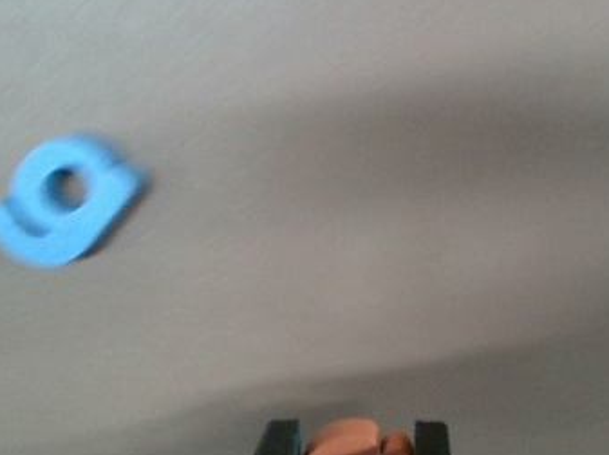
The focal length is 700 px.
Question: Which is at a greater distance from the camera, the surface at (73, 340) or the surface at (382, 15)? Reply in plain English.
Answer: The surface at (73, 340) is the farther one.

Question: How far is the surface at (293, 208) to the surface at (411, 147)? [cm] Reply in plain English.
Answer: I'd say 3.3cm.

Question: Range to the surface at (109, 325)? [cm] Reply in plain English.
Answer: Maybe 18.7cm.

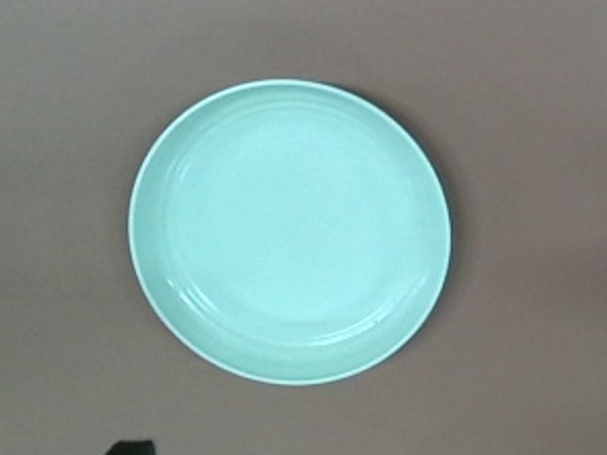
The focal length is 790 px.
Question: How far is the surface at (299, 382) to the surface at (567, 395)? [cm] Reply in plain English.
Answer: I'd say 18.2cm.

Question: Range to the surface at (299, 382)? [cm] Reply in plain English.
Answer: Maybe 52.7cm.

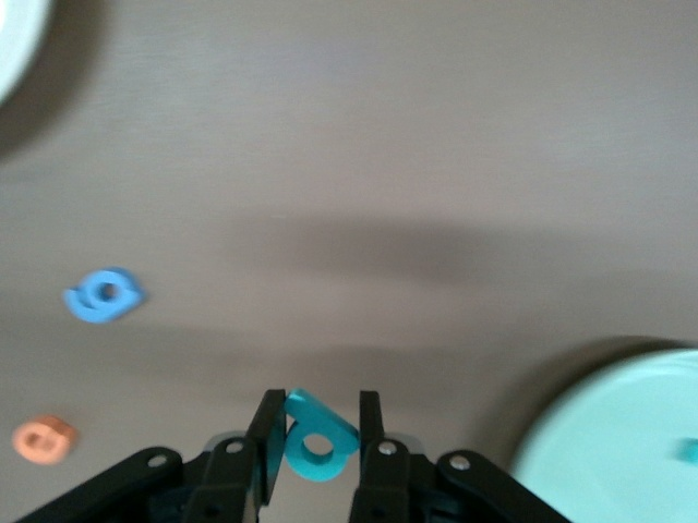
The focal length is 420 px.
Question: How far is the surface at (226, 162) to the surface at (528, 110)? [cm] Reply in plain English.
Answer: I'd say 15.7cm.

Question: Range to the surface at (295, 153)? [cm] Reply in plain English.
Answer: Maybe 21.4cm.

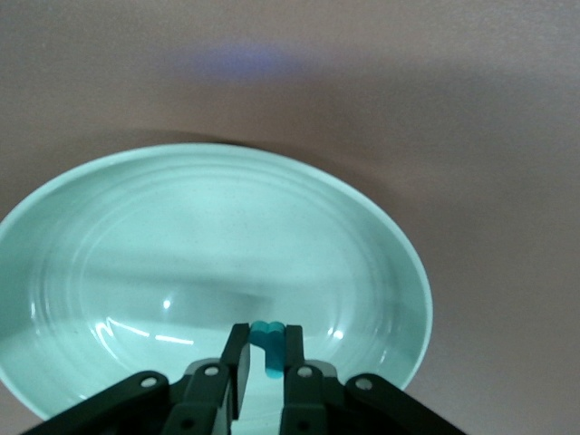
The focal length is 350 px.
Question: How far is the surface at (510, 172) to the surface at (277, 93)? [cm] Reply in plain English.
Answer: I'd say 10.7cm.

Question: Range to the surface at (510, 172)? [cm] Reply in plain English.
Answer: Maybe 15.3cm.

